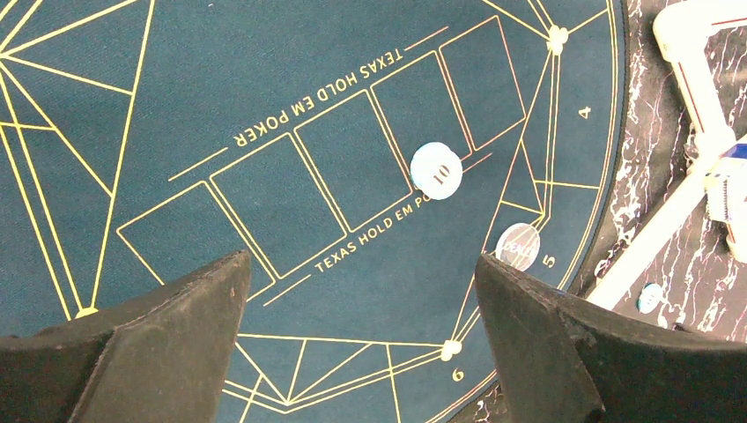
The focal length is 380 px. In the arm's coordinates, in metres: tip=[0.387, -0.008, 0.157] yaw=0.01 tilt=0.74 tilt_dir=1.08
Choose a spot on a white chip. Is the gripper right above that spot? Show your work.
White chip: pixel (437, 163)
Going straight down, the gripper lands at: (286, 199)
Error right in the image ≈ 0.120 m
Error up in the image ≈ 0.020 m
Image right, in the arm's axes = (cos(yaw), sin(yaw)) = (cos(0.01), sin(0.01)) = (1.000, 0.010)
Image up, in the arm's axes = (-sin(yaw), cos(yaw)) = (-0.010, 1.000)
Move = error right × image right + error up × image up = 0.120 × (1.000, 0.010) + 0.020 × (-0.010, 1.000) = (0.120, 0.021) m
Target = tip + move = (0.387, -0.008) + (0.120, 0.021) = (0.507, 0.013) m
Length of the move = √(0.120² + 0.021²) = 0.122 m
Lined up (within 0.02 m)? 0.122 ≥ 0.02, so no
